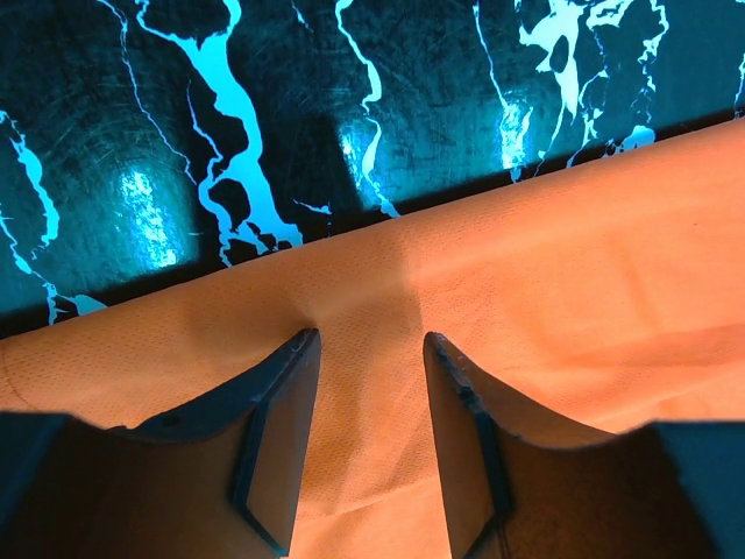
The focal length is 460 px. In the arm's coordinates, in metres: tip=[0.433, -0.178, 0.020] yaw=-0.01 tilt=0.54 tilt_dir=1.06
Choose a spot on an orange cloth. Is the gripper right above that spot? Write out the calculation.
Orange cloth: at (588, 282)
Where the gripper would land: (364, 334)
Offset right in the image: about 0.085 m
Offset up in the image: about 0.012 m
Image right, in the arm's axes = (cos(yaw), sin(yaw)) = (cos(-0.01), sin(-0.01)) = (1.000, -0.010)
Image up, in the arm's axes = (-sin(yaw), cos(yaw)) = (0.010, 1.000)
Move = offset right * image right + offset up * image up = 0.085 * (1.000, -0.010) + 0.012 * (0.010, 1.000) = (0.085, 0.011) m
New position = tip + move = (0.433, -0.178) + (0.085, 0.011) = (0.518, -0.167) m
Distance to move = sqrt(0.085^2 + 0.011^2) = 0.086 m
Lined up (within 0.02 m)? 0.086 >= 0.02, so no
